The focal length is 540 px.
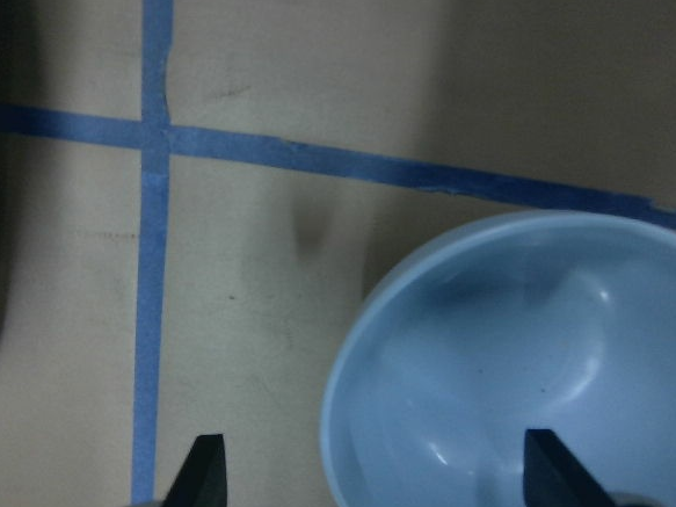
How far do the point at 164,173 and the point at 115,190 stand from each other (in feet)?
0.06

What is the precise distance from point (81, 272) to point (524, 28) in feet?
0.59

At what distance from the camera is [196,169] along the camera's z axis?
19.0 cm

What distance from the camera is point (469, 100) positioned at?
18.1cm

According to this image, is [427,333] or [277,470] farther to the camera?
[277,470]

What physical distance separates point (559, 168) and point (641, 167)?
29mm

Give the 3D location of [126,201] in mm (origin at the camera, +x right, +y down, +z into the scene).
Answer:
(-76, -19, 194)

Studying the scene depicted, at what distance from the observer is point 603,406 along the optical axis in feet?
0.67

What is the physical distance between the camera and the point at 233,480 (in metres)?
0.24

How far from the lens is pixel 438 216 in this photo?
19.5cm

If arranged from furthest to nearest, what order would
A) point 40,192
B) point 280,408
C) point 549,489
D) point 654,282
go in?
1. point 280,408
2. point 40,192
3. point 654,282
4. point 549,489

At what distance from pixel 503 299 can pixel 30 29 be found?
0.19 meters

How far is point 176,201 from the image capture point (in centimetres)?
19.4

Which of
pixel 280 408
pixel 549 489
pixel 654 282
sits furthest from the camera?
pixel 280 408

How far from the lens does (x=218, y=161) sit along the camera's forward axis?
0.19m

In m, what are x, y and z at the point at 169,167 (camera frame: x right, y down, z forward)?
(-0.059, -0.030, 0.190)

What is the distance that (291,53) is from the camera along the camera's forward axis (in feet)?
0.58

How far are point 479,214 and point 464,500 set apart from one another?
0.352 feet

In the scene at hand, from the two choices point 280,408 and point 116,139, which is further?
point 280,408

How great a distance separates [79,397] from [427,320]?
0.15m

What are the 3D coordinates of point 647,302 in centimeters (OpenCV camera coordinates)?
(10.2, 1.6, 17.9)

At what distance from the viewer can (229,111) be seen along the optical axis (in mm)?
183

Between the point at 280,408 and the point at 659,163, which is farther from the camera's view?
the point at 280,408
